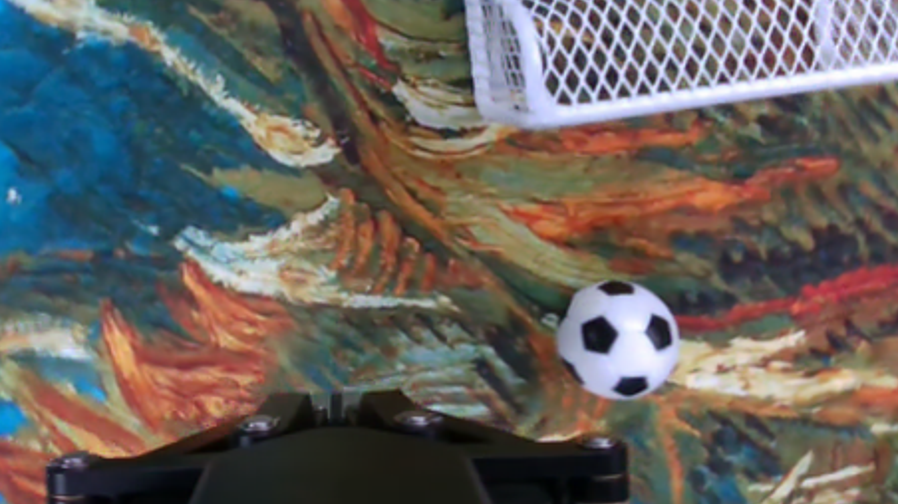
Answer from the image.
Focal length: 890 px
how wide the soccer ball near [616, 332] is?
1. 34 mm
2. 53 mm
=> 1
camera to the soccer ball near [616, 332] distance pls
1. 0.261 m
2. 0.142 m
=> 1
